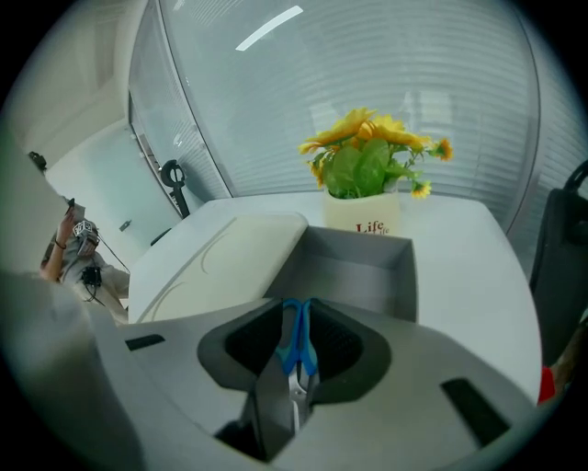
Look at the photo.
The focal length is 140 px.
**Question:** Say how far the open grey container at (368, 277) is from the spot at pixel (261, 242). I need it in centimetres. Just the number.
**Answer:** 13.4

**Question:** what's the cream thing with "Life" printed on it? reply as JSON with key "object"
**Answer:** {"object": "flower pot"}

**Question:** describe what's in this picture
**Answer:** A gripper holds blue-handled scissors in front of an open grey box on a white table, with a pot of yellow flowers behind it and a person in the background at left.

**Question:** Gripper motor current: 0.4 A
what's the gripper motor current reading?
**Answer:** The gripper motor current is 0.4 A.

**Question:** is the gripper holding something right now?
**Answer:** Yes, it is

